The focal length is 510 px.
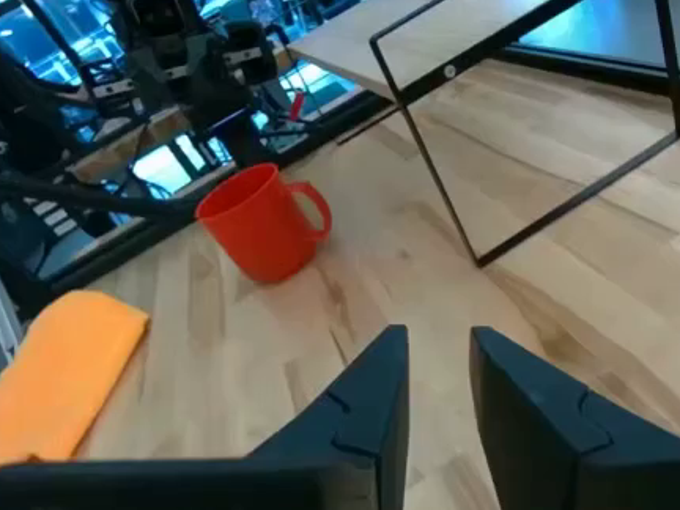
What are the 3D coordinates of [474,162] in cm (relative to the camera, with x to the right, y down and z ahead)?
(13.6, -9.3, 50.6)

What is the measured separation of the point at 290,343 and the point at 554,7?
1.021ft

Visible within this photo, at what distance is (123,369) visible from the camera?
0.53 metres

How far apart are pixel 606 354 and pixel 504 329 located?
0.07 metres

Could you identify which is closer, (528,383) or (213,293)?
(528,383)

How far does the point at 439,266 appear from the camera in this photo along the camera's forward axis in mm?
406

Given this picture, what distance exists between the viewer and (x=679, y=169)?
1.151ft

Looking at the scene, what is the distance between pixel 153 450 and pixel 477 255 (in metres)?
0.29

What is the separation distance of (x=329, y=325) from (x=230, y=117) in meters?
0.41

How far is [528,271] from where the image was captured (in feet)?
1.15

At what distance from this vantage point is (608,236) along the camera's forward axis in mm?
336

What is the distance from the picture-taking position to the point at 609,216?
35.0 cm

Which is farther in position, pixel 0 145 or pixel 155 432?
pixel 0 145

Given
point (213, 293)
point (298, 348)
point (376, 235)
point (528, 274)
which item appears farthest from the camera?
point (213, 293)

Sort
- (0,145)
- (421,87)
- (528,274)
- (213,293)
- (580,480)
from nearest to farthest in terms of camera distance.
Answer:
1. (580,480)
2. (421,87)
3. (528,274)
4. (213,293)
5. (0,145)

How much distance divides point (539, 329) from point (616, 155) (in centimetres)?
19.4

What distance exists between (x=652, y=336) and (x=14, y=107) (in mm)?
2698

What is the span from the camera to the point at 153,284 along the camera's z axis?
26.15 inches

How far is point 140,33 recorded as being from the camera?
1.801ft

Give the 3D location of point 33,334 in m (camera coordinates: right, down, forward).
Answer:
(-0.318, 0.084, 0.575)

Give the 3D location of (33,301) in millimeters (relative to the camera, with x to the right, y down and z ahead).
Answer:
(-426, 66, 771)

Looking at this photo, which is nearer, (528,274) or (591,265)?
(591,265)

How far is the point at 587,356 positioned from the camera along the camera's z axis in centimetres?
27.3
